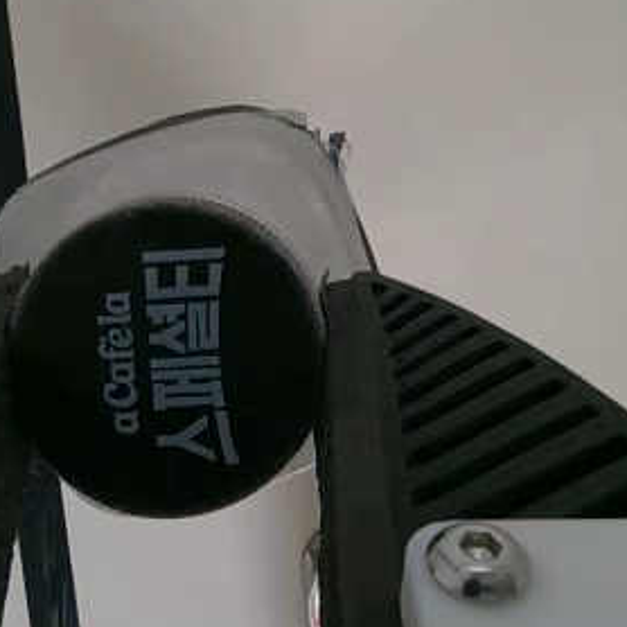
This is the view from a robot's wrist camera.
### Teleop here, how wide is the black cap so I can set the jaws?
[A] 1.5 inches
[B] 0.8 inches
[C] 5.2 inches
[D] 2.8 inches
A

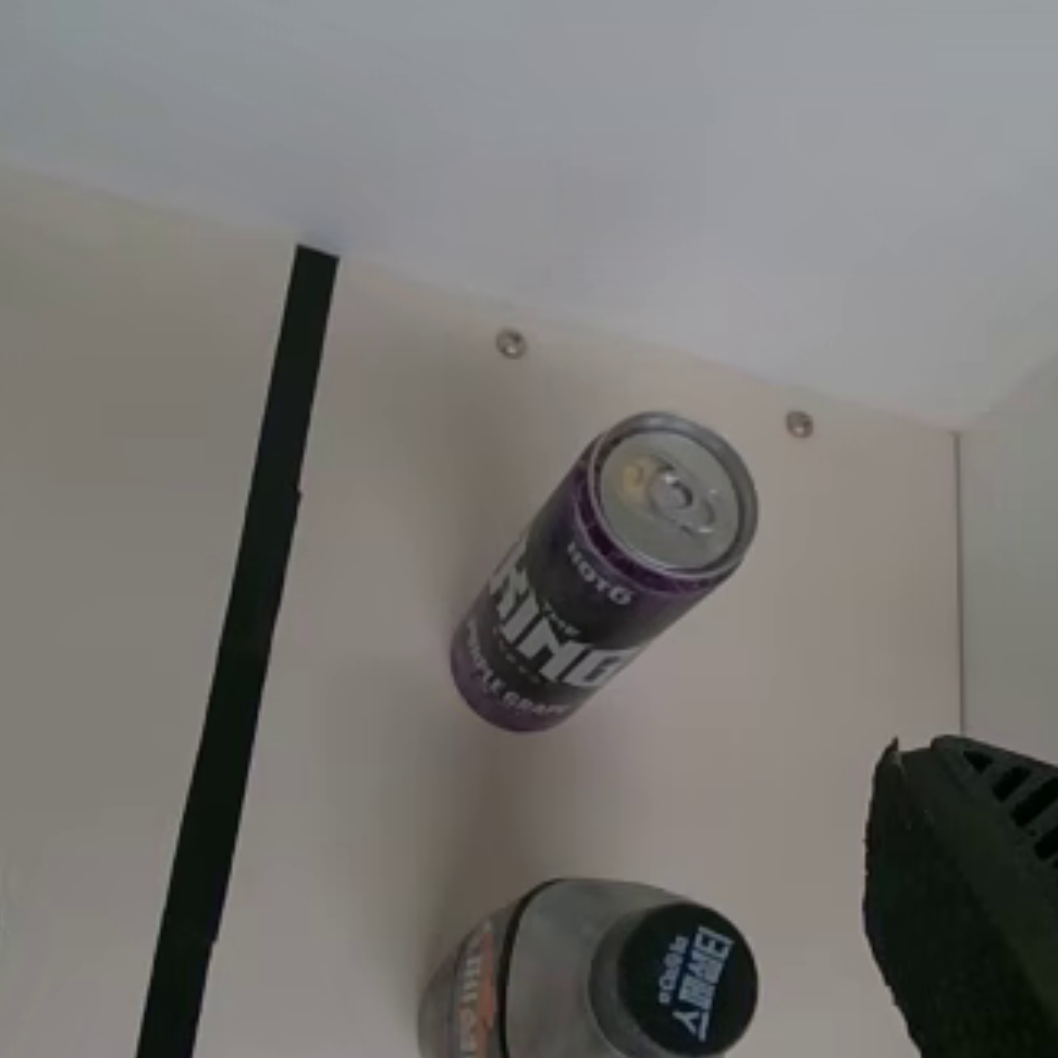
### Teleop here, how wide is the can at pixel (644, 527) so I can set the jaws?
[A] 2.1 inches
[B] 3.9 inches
A

